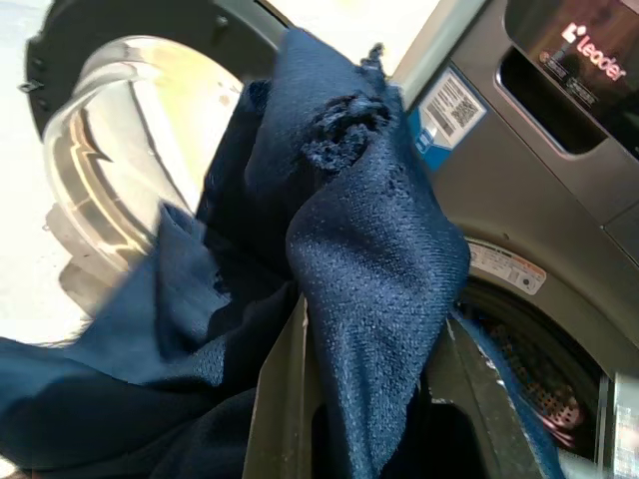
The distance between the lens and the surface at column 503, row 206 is 31.2 cm.
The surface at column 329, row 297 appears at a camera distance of 8.0 cm.
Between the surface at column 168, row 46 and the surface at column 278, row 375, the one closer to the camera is the surface at column 278, row 375.
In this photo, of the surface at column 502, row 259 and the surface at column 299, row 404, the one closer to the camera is the surface at column 299, row 404.
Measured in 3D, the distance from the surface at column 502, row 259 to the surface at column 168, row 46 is 33.7 cm.
